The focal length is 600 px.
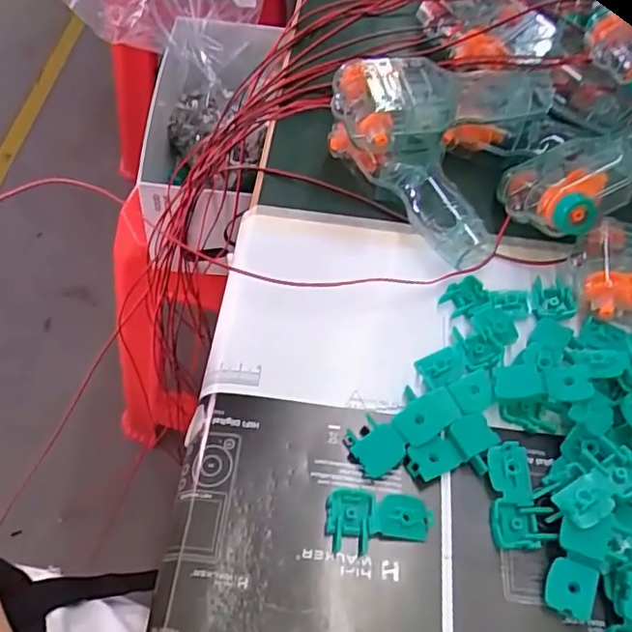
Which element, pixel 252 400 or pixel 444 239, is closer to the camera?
pixel 252 400

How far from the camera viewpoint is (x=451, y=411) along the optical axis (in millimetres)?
274

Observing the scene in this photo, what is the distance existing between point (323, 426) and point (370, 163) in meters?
0.164

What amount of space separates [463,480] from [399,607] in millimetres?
61

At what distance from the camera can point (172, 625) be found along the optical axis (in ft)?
0.751

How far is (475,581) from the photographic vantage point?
24.5 centimetres

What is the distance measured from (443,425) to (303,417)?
0.064 metres

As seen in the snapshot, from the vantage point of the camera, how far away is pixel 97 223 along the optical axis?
3.709 ft

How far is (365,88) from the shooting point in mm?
331

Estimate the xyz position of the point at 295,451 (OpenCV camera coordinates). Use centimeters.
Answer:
(-0.9, 6.1, 26.9)

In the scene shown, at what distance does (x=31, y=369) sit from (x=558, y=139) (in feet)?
3.377

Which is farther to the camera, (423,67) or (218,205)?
(218,205)

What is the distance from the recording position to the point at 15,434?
3.603ft

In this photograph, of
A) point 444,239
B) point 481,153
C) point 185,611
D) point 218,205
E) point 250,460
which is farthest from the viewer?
point 218,205

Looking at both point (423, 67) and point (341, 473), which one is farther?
point (423, 67)

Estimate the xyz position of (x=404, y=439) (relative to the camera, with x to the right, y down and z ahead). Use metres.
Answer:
(0.040, 0.055, 0.267)

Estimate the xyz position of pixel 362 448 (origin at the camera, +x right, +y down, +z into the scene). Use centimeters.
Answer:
(2.1, 5.9, 26.5)

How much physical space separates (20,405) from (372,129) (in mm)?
1010

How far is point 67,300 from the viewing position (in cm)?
111.3

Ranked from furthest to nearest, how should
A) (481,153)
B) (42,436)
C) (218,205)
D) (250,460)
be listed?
1. (42,436)
2. (218,205)
3. (481,153)
4. (250,460)

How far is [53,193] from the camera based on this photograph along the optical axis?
114.4 cm

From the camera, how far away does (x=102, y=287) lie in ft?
3.837

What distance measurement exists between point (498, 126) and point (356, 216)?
4.02 inches
